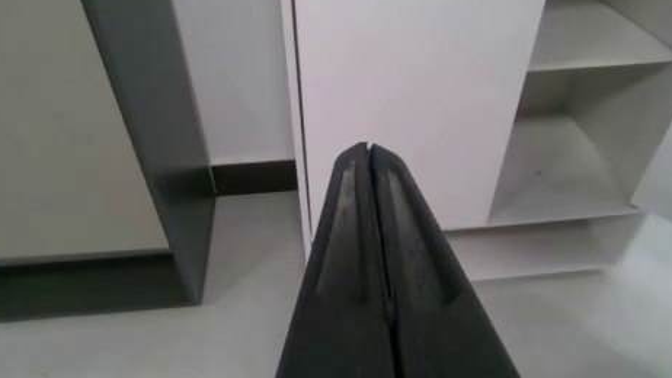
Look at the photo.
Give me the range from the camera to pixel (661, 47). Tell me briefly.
It's roughly 58.5 centimetres from the lens.
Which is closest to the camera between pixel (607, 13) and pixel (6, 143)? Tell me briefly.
Pretty sure it's pixel (6, 143).
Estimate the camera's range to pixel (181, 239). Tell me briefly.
That's 62.6 centimetres.
